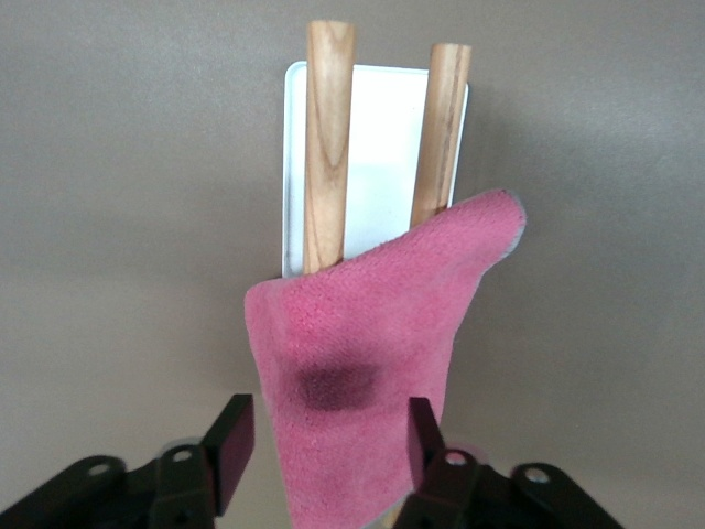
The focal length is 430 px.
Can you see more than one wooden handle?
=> Yes, I can see two wooden handles.
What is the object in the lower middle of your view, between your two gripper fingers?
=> A pink cloth
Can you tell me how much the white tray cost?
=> I can't tell what the tray cost from this photo.
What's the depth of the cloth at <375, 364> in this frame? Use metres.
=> About 0.17 m from the camera.
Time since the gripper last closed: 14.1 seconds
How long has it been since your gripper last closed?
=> It has been 14.1 seconds since my gripper last closed.
